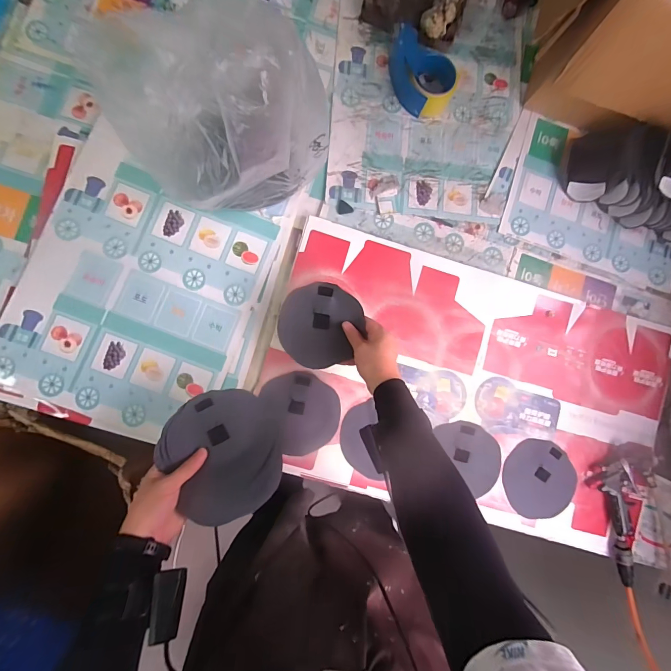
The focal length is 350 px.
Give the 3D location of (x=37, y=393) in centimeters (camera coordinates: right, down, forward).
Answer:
(-51.5, 10.0, 61.1)

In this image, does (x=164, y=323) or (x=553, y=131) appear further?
(x=553, y=131)

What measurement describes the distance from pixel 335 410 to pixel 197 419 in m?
0.244

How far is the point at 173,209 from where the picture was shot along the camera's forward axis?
0.657 metres

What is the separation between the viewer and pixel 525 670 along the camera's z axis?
24.0cm

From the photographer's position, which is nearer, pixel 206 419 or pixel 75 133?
pixel 206 419

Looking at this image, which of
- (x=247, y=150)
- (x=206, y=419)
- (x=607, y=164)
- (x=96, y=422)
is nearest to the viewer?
(x=247, y=150)

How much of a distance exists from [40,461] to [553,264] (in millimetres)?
1438

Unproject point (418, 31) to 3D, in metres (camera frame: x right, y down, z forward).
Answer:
(0.167, -0.610, 0.710)

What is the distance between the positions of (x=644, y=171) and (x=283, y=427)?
0.819 m

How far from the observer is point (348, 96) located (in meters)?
0.715

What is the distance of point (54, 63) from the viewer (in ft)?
2.174

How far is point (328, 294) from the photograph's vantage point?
23.29 inches

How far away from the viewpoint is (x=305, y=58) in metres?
0.458

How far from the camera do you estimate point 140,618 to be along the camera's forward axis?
404mm

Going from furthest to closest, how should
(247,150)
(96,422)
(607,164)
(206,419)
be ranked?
(607,164) → (96,422) → (206,419) → (247,150)

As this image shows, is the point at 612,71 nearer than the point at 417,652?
No

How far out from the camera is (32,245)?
0.635m

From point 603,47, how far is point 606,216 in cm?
30.5

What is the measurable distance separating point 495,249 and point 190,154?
57.8 cm

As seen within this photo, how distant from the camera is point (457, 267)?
0.697 meters

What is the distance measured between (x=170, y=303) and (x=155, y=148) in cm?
26.5

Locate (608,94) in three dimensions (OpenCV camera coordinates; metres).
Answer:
(0.517, -0.456, 0.671)
